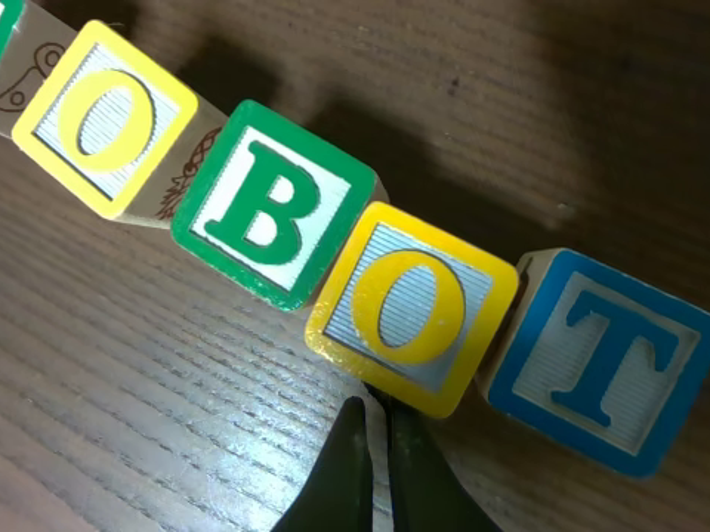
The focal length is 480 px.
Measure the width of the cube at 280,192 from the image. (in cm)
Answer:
Looks like 3.0 cm.
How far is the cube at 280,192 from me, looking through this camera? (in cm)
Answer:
The depth is 8.7 cm.
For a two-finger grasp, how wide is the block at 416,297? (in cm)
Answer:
Close to 3.0 cm.
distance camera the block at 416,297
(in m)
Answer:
Its depth is about 0.084 m.
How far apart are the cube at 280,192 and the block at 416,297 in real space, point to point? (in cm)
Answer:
I'd say 3.1 cm.
